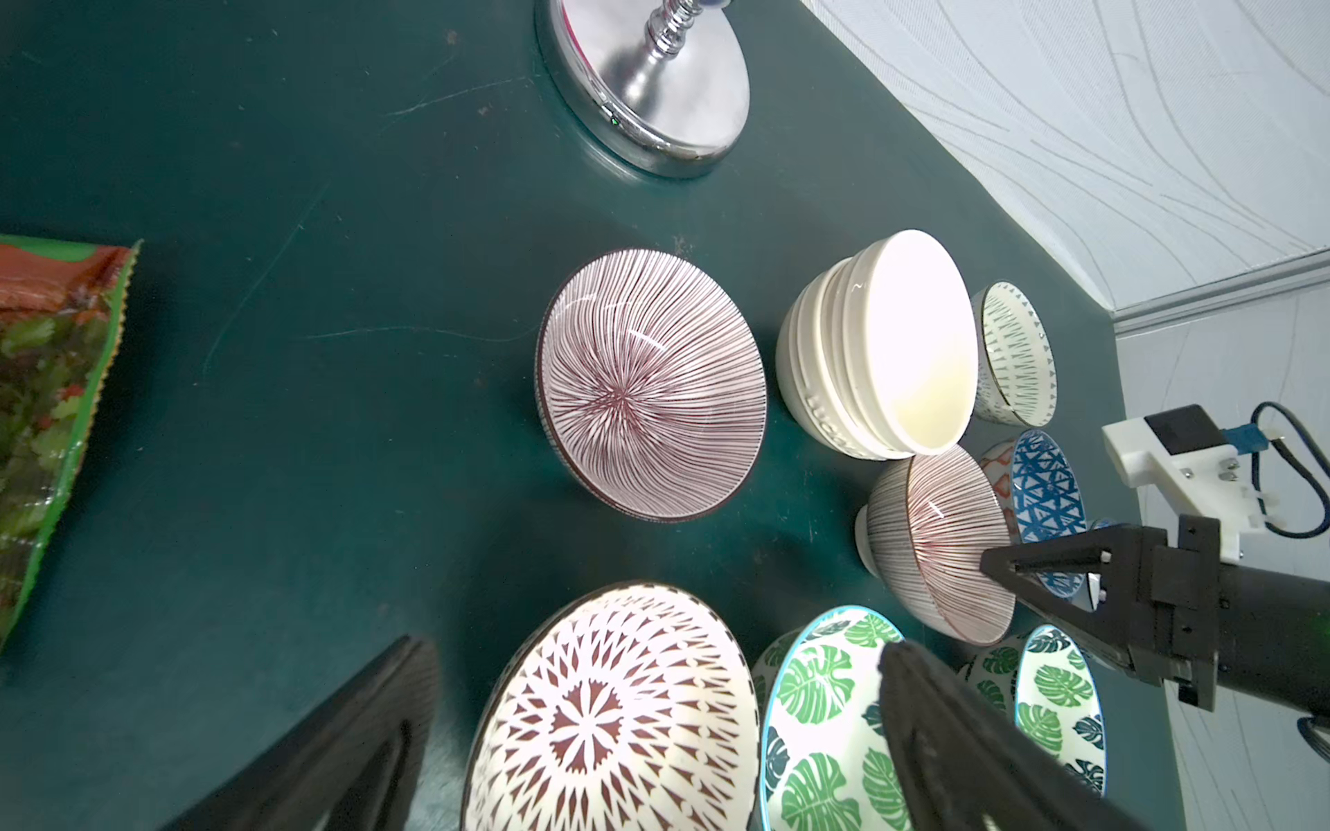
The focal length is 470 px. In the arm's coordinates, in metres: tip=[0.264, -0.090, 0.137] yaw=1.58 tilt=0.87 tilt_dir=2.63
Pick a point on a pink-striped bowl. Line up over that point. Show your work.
Pink-striped bowl: pixel (930, 521)
Spot straight below the gripper: (509, 598)
Error right in the image ≈ 0.253 m
Error up in the image ≈ 0.031 m
Image right, in the arm's axes = (cos(yaw), sin(yaw)) = (cos(1.58), sin(1.58)) = (-0.009, 1.000)
Image up, in the arm's axes = (-sin(yaw), cos(yaw)) = (-1.000, -0.009)
Move = error right · image right + error up · image up = 0.253 · (-0.009, 1.000) + 0.031 · (-1.000, -0.009) = (-0.033, 0.253) m
Target = tip + move = (0.264, -0.090) + (-0.033, 0.253) = (0.231, 0.163) m
Distance to move = √((-0.033)² + 0.253²) = 0.255 m
Lined up before the move (within 0.02 m)? 0.255 ≥ 0.02, so no
